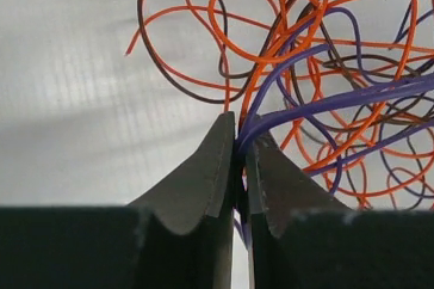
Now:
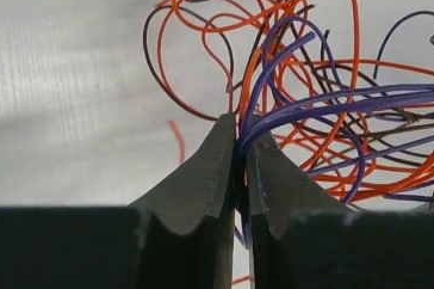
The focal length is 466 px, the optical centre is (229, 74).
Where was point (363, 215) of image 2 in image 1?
on the gripper
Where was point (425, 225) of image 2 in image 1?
on the gripper
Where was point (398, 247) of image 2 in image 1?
on the gripper
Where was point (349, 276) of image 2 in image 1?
on the gripper
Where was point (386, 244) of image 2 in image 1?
on the gripper
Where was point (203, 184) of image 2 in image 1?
on the gripper
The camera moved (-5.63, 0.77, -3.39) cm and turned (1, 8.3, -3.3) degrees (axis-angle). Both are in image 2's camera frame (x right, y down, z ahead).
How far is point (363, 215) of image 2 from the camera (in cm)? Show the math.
Match in image 1: it moves with the camera, so can't triangulate
Estimated depth ≈ 3.3 cm
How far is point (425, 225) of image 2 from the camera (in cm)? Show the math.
Match in image 1: it moves with the camera, so can't triangulate
Estimated depth ≈ 3.2 cm
